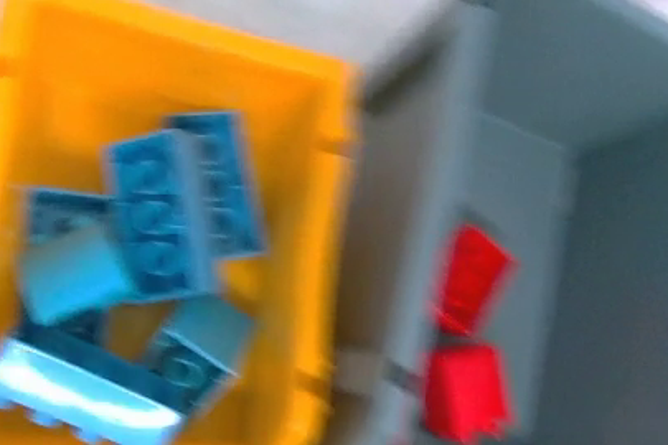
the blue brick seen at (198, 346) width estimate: 3.5 cm
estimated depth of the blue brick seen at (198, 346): 25.1 cm
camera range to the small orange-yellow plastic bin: 23.9 cm
